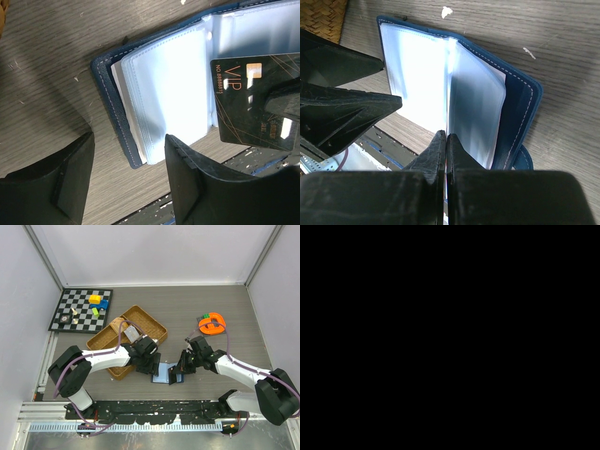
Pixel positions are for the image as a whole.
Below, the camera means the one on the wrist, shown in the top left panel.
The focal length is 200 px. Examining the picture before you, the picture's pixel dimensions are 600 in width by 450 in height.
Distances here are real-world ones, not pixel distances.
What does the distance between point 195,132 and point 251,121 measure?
0.138ft

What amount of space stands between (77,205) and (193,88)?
0.346ft

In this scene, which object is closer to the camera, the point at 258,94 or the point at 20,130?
the point at 20,130

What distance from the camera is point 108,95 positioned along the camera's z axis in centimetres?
12.9

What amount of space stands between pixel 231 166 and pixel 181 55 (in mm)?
188

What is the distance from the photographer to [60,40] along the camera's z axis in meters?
0.105

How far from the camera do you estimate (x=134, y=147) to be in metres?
0.162

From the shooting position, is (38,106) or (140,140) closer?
(38,106)

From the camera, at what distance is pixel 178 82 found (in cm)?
13.9

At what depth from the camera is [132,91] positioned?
12.4cm

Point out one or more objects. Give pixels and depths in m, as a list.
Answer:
- dark credit card (257,101): 0.150 m

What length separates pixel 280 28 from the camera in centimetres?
13.5

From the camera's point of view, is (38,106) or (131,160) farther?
(131,160)

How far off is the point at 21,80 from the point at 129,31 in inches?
2.68

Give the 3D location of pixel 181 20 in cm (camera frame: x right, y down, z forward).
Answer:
(2.0, -5.8, 13.0)

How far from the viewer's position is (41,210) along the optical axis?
61 millimetres

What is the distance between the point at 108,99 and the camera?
13.1 cm

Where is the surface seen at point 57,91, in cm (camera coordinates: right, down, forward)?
(-5.6, -1.3, 11.9)
